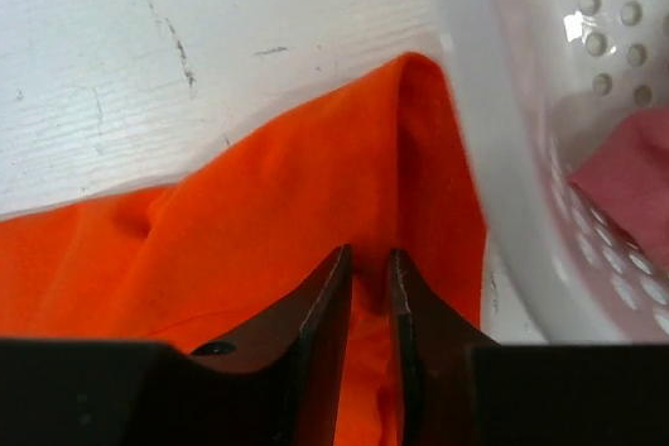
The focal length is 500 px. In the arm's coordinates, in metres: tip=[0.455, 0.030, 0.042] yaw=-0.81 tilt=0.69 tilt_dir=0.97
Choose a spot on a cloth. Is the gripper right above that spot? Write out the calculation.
Cloth: at (360, 167)
Spot straight below the gripper: (369, 260)
Error right in the image ≈ -0.001 m
Error up in the image ≈ 0.029 m
Image right, in the arm's axes = (cos(yaw), sin(yaw)) = (cos(-0.81), sin(-0.81)) = (0.689, -0.724)
Image up, in the arm's axes = (-sin(yaw), cos(yaw)) = (0.724, 0.689)
Move = error right × image right + error up × image up = -0.001 × (0.689, -0.724) + 0.029 × (0.724, 0.689) = (0.020, 0.021) m
Goal = tip + move = (0.455, 0.030) + (0.020, 0.021) = (0.475, 0.051) m
Distance to move = √(0.020² + 0.021²) = 0.029 m
Lined up (within 0.02 m)? 0.029 ≥ 0.02, so no
